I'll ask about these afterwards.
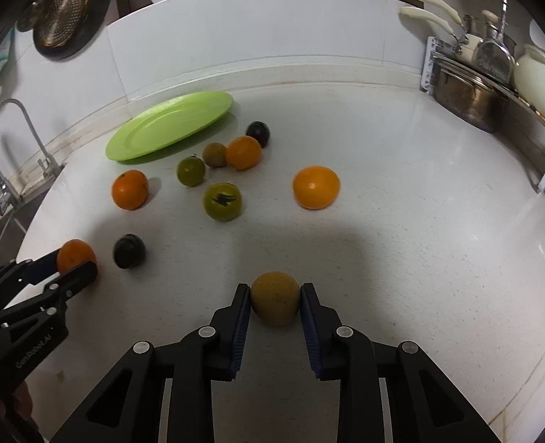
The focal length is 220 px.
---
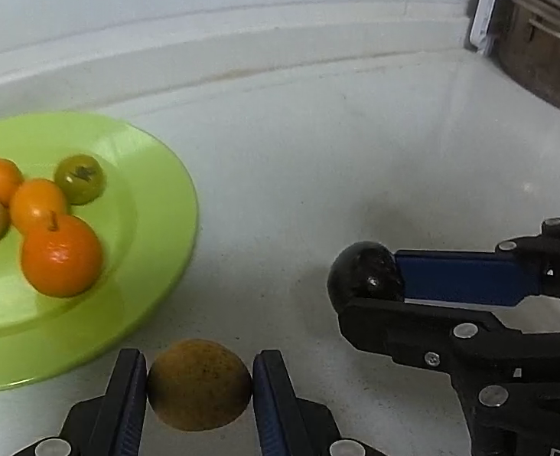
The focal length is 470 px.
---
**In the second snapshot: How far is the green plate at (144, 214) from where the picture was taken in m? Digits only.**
0.247

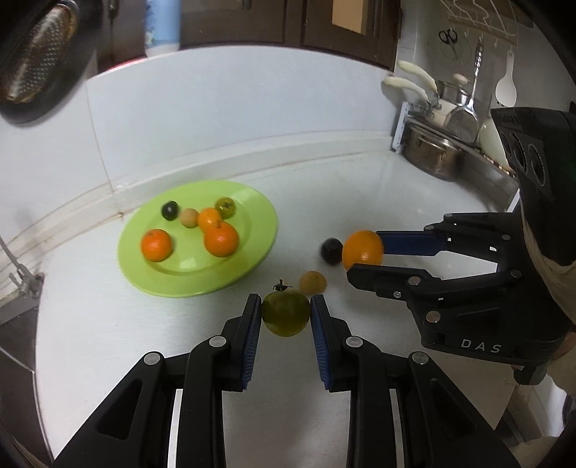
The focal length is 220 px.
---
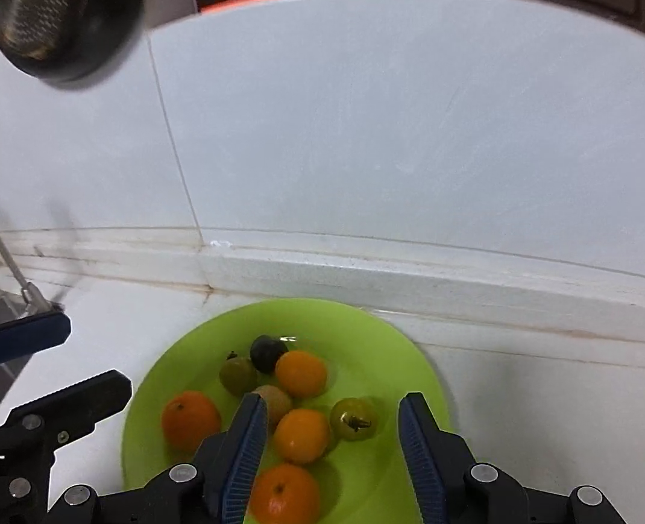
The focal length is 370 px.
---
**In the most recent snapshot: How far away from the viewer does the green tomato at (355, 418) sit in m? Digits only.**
0.201

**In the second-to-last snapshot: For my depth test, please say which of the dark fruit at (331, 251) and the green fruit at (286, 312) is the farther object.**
dark fruit

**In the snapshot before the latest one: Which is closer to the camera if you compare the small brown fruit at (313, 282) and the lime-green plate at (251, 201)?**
small brown fruit

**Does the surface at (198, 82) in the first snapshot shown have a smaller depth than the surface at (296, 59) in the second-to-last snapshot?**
No.

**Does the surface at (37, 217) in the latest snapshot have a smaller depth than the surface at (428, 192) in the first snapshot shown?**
No.

